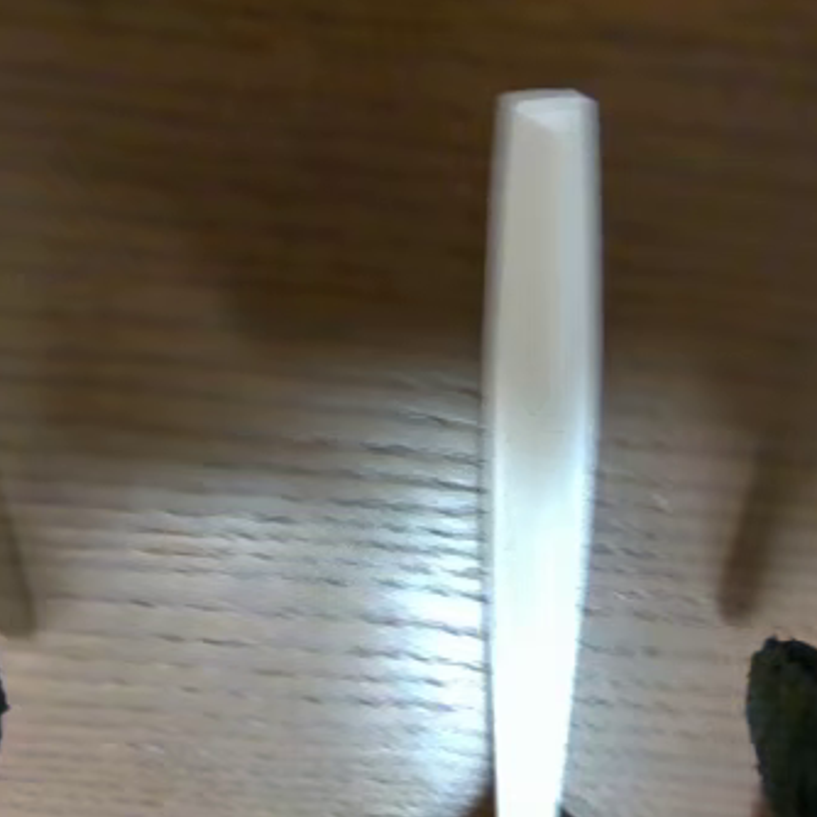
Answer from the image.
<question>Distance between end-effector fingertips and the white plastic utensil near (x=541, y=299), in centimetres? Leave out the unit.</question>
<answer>5.0</answer>
